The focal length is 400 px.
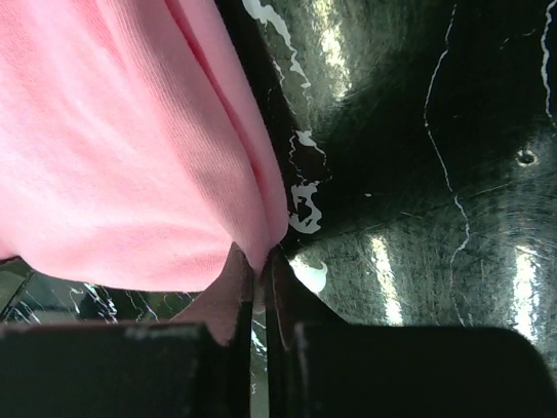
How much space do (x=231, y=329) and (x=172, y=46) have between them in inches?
2.67

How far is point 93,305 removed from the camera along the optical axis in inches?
11.10

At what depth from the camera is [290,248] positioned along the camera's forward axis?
14.6 cm

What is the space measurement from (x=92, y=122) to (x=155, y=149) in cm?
2.6

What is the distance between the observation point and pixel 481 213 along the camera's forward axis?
0.10 m

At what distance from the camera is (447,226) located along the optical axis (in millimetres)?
111

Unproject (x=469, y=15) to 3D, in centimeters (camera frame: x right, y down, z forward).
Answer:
(3.7, -3.8, 7.8)

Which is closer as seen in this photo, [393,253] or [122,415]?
[122,415]

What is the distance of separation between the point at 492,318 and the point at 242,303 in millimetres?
83

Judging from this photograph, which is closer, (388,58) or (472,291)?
(388,58)

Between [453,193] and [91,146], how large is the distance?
0.389 feet

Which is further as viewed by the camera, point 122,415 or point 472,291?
point 472,291

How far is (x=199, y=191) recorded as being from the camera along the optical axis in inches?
4.49

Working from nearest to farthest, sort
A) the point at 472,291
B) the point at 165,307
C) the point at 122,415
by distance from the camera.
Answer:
the point at 122,415, the point at 472,291, the point at 165,307

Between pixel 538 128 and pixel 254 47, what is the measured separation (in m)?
0.07

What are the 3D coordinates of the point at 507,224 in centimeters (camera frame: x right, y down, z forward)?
(5.8, 0.4, 10.3)

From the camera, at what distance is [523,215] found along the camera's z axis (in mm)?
100

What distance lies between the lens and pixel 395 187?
4.36 inches

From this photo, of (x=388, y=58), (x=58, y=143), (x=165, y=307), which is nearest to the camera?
(x=388, y=58)

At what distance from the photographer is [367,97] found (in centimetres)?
9.8

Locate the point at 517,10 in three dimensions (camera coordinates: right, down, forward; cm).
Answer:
(4.4, -3.7, 7.5)

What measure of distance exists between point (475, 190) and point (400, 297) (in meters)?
0.05

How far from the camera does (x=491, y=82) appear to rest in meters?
0.08
